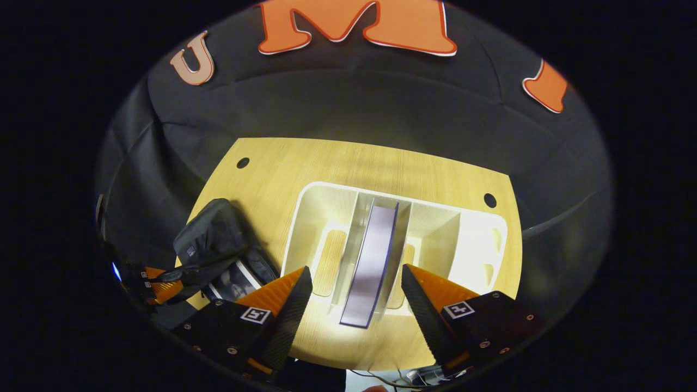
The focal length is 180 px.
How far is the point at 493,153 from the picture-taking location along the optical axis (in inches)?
14.06

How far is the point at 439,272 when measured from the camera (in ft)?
0.800

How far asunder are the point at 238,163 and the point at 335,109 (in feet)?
1.475

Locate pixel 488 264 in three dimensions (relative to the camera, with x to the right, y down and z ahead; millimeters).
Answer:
(223, 117, 197)

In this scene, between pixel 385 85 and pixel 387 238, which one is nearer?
pixel 387 238

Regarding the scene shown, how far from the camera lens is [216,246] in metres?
0.323

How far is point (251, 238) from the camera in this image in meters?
0.384

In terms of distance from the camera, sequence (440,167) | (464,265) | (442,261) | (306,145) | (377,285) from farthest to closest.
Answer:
(306,145), (440,167), (442,261), (464,265), (377,285)

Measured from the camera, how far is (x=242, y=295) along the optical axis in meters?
0.300

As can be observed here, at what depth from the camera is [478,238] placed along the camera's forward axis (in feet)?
0.705

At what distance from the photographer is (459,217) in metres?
0.230

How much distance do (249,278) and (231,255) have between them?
76 mm

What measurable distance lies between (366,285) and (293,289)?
70 millimetres

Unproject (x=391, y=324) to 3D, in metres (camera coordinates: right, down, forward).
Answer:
(0.088, 0.302, 0.276)

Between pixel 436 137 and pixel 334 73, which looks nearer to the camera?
pixel 334 73

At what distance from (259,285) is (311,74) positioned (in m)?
0.534

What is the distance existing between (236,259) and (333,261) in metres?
0.241

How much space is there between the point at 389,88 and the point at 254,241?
1.664ft

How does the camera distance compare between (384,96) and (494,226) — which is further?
(384,96)

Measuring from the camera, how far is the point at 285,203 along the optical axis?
45.2 cm

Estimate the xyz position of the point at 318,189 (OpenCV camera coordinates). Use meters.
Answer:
(-0.049, -0.021, 0.265)

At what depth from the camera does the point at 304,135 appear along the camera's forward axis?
0.533m

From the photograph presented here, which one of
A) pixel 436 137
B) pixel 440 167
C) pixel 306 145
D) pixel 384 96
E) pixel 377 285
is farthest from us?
pixel 306 145
